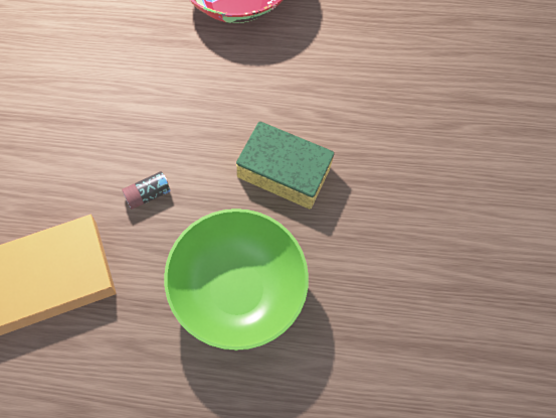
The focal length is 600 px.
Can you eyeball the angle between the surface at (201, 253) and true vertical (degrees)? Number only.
44
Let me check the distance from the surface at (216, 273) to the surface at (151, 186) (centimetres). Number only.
12.2
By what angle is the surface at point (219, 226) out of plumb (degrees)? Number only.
26
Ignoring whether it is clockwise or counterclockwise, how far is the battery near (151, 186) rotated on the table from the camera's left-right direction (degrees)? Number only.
29
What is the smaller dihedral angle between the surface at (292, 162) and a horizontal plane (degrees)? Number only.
0
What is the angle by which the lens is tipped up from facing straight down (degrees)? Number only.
23
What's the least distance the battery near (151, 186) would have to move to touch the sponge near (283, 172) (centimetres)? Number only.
8.0
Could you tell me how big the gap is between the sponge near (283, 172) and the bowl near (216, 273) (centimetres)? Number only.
4.9
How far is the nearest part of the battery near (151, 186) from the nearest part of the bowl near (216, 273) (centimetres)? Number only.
7.0
